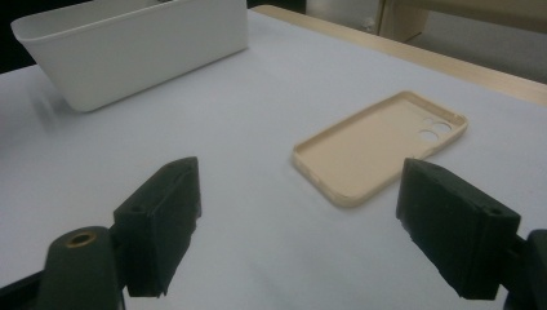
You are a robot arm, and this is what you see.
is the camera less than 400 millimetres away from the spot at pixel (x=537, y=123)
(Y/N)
Y
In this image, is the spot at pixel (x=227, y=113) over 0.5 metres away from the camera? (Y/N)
N
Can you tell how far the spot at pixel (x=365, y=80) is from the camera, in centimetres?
about 35.7 centimetres
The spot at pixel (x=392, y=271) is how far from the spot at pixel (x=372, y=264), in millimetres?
about 13 millimetres
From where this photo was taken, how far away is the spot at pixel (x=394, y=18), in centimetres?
about 178.7 centimetres
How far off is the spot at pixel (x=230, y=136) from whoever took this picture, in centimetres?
about 29.5 centimetres
